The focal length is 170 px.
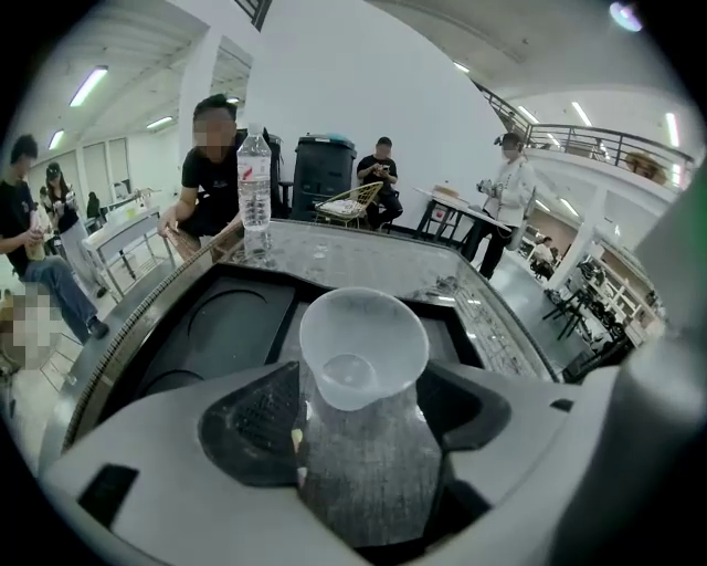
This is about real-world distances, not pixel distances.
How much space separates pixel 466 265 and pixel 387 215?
160.3cm

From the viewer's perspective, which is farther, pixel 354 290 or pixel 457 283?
pixel 457 283

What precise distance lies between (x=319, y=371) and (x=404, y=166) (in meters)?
2.565

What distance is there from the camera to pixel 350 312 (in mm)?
112

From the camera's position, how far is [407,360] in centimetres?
9.0

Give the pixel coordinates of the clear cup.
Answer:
[362, 349]

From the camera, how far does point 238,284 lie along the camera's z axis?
165 millimetres

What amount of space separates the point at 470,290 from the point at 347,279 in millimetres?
257

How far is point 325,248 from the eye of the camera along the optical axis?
1.097 ft

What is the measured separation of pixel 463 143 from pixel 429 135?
550 mm

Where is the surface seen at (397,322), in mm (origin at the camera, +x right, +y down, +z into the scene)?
(27, 25, 104)

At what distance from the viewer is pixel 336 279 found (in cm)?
26.3

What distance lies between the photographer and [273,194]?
5.347ft

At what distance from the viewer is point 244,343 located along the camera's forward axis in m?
0.120

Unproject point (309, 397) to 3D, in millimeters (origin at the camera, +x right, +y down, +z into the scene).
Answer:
(-36, 91, 115)

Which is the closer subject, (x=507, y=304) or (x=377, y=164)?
(x=507, y=304)

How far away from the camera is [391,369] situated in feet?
0.335

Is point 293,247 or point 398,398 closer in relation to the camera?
point 398,398
